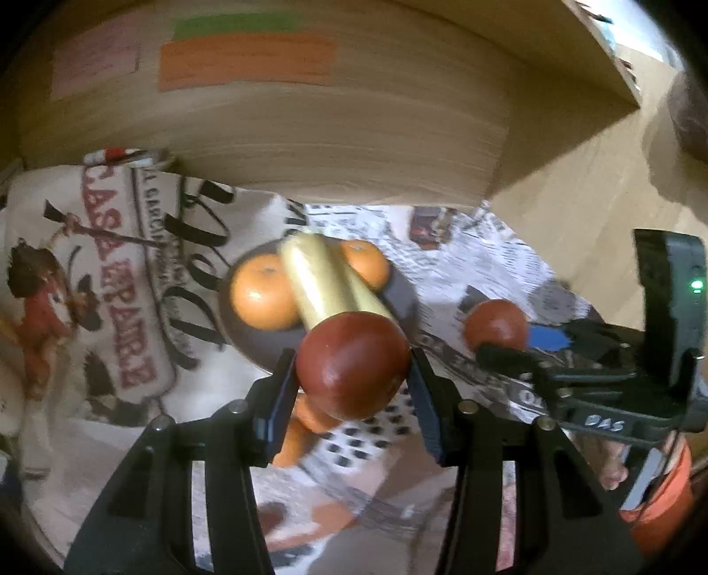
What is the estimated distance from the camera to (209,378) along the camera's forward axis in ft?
0.610

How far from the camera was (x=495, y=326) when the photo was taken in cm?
15.4

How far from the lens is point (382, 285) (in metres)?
0.272

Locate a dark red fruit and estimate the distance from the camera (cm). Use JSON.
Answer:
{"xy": [352, 365], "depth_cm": 9.4}

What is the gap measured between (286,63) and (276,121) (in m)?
0.074

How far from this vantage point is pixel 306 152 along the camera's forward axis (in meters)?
0.311

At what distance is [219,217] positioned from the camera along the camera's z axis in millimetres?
253

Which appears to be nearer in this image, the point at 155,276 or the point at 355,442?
the point at 355,442

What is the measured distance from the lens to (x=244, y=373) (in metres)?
0.198

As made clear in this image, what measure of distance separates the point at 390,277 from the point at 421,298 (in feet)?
0.137

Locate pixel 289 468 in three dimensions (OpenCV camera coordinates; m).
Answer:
(-0.044, 0.124, 0.149)

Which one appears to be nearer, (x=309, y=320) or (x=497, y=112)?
(x=309, y=320)

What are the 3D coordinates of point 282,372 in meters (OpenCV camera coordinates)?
(-0.027, 0.033, 0.095)

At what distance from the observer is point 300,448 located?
0.145 m

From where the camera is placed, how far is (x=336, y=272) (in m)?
0.197

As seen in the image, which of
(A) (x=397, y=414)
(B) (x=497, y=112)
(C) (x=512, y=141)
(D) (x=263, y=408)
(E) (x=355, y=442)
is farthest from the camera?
(C) (x=512, y=141)

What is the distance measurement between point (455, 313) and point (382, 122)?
0.258 m

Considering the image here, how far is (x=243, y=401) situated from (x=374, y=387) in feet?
0.154
